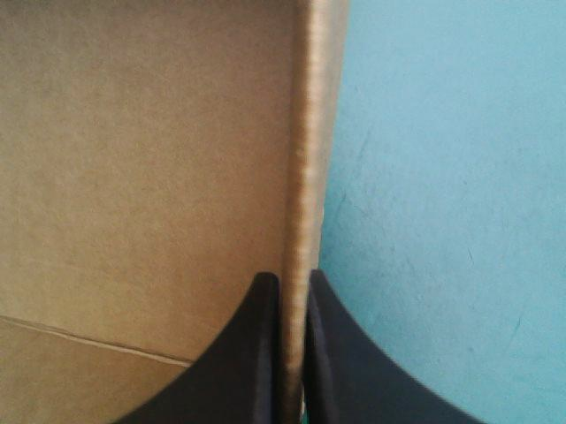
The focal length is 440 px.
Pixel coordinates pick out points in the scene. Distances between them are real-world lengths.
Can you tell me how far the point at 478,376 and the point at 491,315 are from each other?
0.04 metres

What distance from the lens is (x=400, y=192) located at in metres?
0.33

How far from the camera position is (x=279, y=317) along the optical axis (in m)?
0.10

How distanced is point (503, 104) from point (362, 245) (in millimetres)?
151

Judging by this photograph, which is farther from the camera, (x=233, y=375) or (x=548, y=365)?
(x=548, y=365)

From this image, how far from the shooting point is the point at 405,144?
33.2 cm

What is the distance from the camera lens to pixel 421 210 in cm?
32.1

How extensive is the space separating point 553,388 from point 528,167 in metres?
0.15

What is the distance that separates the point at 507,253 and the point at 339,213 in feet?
0.39

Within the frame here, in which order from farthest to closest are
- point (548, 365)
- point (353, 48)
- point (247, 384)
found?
point (353, 48) > point (548, 365) > point (247, 384)

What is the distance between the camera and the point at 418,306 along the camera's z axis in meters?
0.31

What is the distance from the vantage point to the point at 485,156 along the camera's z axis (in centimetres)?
32.5

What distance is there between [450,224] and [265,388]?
0.28 metres

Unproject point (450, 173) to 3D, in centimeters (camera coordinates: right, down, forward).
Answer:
(12.5, -1.3, 32.5)

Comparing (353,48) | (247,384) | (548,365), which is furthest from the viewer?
(353,48)

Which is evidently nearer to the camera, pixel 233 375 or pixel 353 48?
pixel 233 375

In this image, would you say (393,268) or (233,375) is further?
(393,268)

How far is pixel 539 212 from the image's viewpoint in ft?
1.03

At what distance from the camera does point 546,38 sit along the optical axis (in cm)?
34.0

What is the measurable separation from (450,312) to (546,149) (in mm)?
138

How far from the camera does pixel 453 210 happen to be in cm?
31.9

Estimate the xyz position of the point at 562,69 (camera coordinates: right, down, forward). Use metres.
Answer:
(0.212, -0.093, 0.334)

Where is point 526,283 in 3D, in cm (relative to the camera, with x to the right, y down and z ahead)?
(16.8, 6.4, 30.4)
